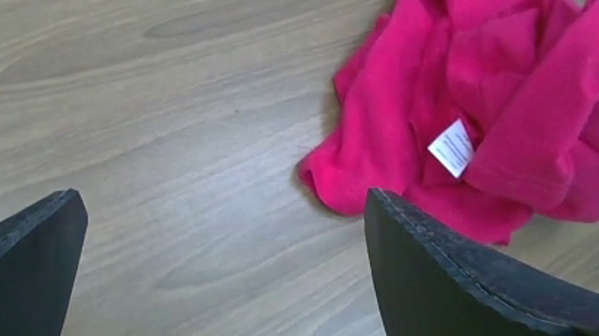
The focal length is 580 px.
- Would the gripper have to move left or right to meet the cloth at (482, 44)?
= right
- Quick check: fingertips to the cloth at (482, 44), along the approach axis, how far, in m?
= 0.187
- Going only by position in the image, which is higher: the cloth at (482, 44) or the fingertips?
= the cloth at (482, 44)
